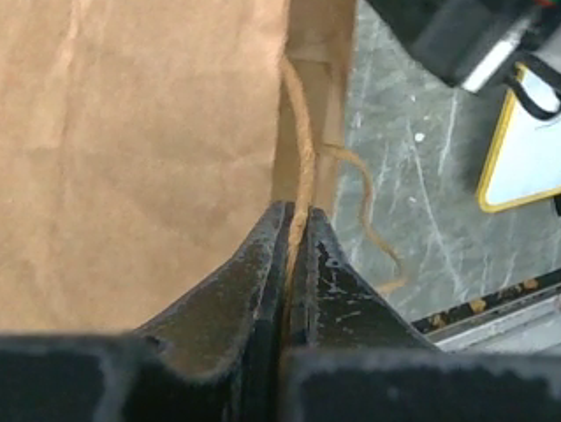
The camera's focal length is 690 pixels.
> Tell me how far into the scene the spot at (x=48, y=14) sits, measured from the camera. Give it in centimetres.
16.9 cm, roughly.
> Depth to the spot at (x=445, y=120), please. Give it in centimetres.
Depth: 51.0 cm.
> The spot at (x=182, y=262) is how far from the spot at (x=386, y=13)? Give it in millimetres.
Straight line: 84 mm.
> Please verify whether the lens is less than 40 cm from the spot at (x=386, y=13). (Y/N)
Y.
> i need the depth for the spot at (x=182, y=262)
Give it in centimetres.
I'd estimate 16.7 cm.
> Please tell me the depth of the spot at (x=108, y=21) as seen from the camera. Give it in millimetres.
Depth: 167 mm.
